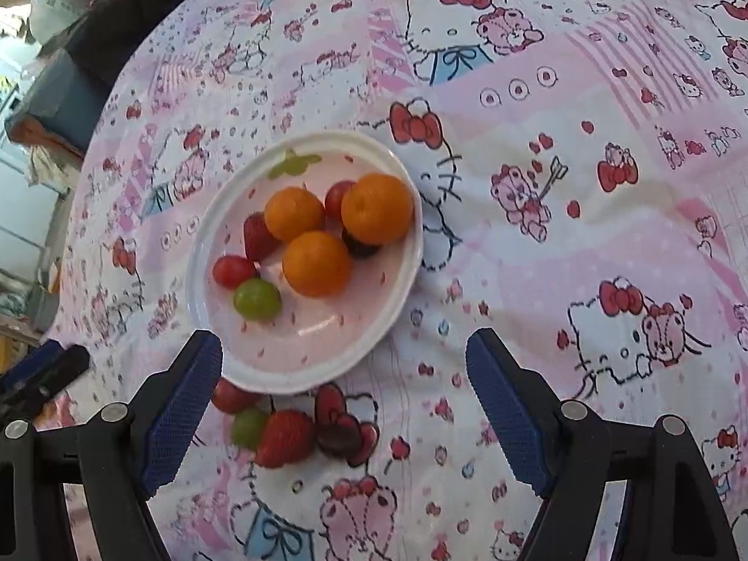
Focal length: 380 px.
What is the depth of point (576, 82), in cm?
20.0
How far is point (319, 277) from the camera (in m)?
0.232
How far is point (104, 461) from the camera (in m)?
0.055
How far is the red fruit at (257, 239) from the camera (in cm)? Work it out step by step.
True size ≈ 3.3 cm
Edge pixels: (245, 220), (267, 256)
Size in pixels = √((267 − 245)² + (256 − 220)²) = 42 px
Distance from the camera = focal length × true size ÷ size in pixels = 380 × 3.3 ÷ 42 = 29.9 cm
